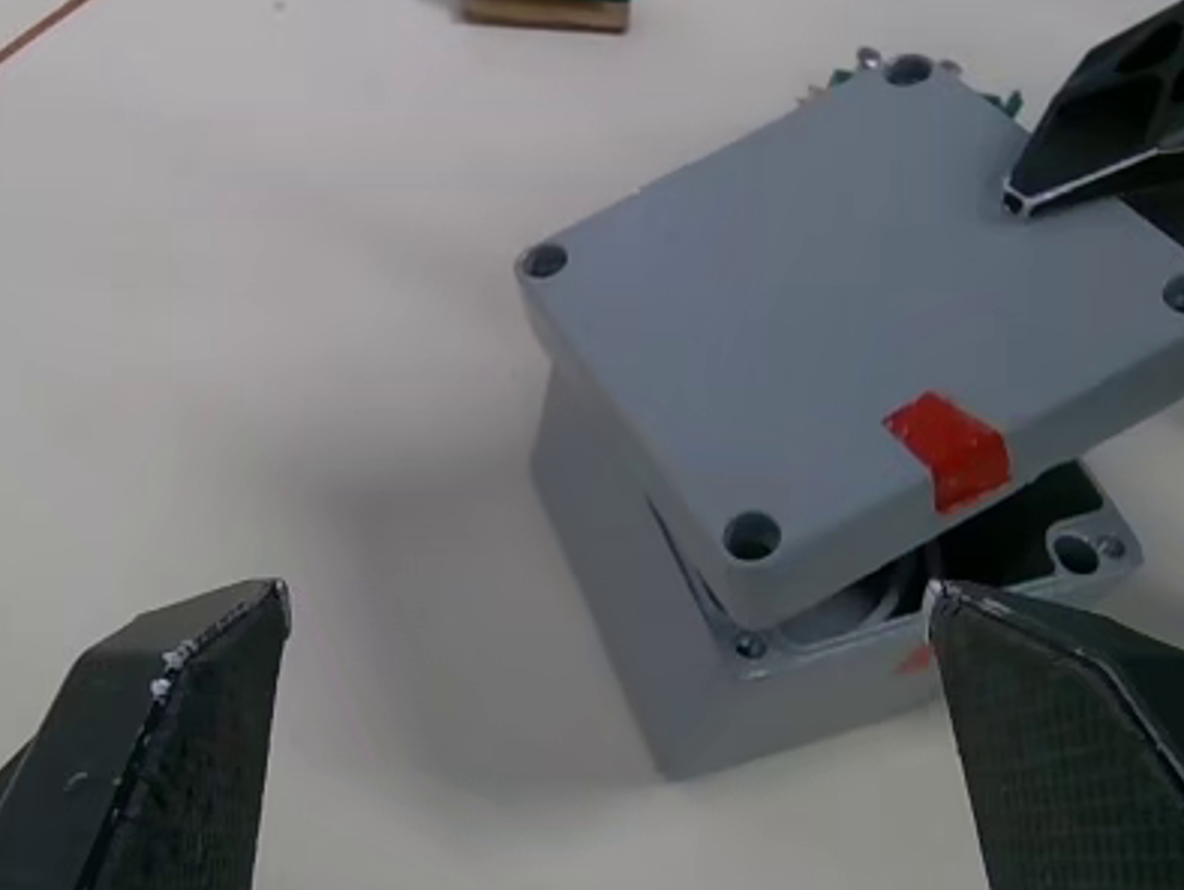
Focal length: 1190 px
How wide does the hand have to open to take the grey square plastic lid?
2.6 inches
